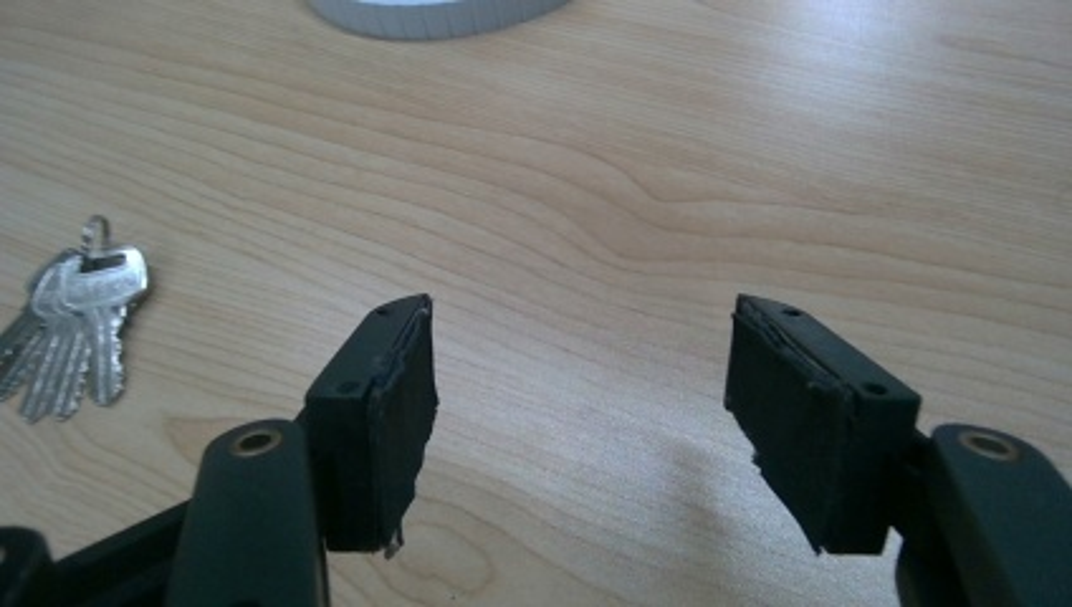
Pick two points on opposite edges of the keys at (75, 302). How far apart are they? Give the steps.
True span ≈ 6.4 cm
Edge pixels: (49, 412), (97, 215)
Apparent span = √((97 - 49)² + (412 - 215)²) = 203 px
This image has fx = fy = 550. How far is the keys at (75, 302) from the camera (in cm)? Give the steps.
Depth = focal length · true span / apparent span = 550 · 6.4 / 203 = 17.3 cm
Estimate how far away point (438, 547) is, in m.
0.130
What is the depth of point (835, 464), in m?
0.069
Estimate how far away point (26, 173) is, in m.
0.217
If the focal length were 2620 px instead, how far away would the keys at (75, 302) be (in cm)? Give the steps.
Depth = focal length · true span / apparent span = 2620 · 6.4 / 203 = 82.6 cm
